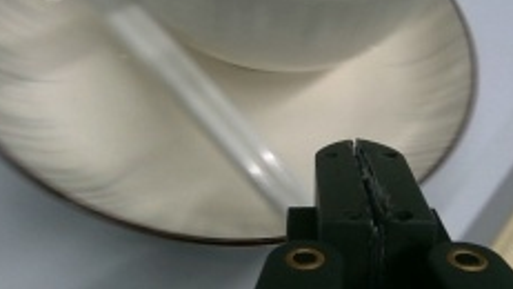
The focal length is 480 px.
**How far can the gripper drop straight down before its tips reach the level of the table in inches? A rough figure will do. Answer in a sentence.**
The tips are 2 inches up.

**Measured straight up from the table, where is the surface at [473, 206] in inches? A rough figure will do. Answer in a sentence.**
It's 0 inches up.

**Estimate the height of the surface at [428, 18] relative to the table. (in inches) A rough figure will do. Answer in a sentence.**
Its height is 1 inch.

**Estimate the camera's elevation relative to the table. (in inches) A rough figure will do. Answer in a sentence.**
The camera is at 6 inches.

